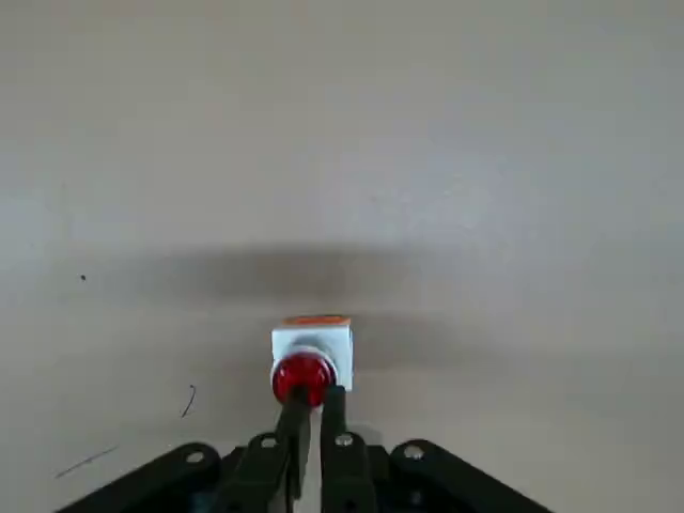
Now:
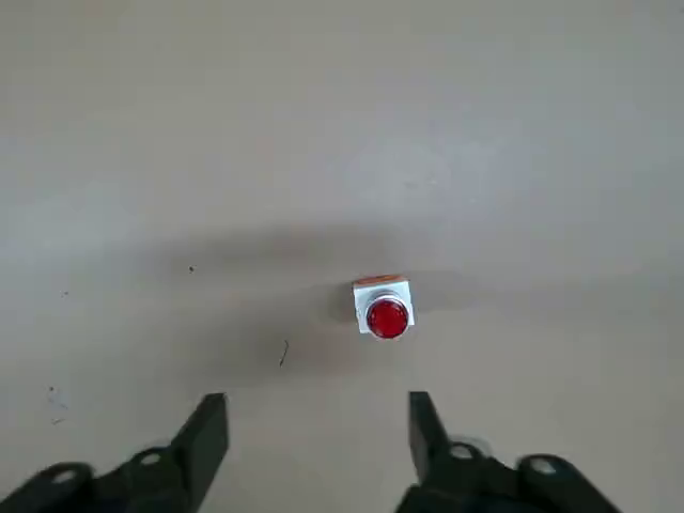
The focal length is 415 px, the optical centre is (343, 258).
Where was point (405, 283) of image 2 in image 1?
[346, 330]
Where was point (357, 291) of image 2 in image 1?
[275, 334]
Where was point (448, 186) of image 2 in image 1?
[426, 204]
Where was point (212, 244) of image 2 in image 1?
[110, 248]
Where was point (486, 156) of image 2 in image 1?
[480, 170]
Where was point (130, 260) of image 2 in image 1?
[4, 258]
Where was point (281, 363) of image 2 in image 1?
[183, 417]
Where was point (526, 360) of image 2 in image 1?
[512, 451]
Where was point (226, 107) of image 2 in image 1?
[148, 75]
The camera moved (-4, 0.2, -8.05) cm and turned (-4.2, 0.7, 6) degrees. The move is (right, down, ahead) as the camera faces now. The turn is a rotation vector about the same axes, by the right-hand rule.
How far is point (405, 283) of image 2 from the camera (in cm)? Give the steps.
Same point in image 1: (346, 330)
Lens distortion: small
With the camera's turn undone = (346, 330) rotated by (4.2, -0.7, -6) degrees = (347, 299)
Shift in x = 347 − 405 = -58 px
Pixels from centre = 347 − 343 = 4 px
Depth = (focal length × move right − pixels from centre × move ahead) ÷ shift = (415 × (-4) − 4 × (-8.05)) ÷ (-58) = (-1660 − (-32.2)) ÷ (-58) = -1627.8 ÷ (-58) = 28.1 cm
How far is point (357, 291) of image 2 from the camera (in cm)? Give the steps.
Same point in image 1: (275, 334)
Lens distortion: small
With the camera's turn undone = (275, 334) rotated by (4.2, -0.7, -6) degrees = (277, 310)
Shift in x = 277 − 357 = -80 px
Pixels from centre = 277 − 343 = -66 px
Depth = (focal length × move right − pixels from centre × move ahead) ÷ shift = (415 × (-4) − (-66) × (-8.05)) ÷ (-80) = (-1660 − 531.3) ÷ (-80) = -2191.3 ÷ (-80) = 27.4 cm
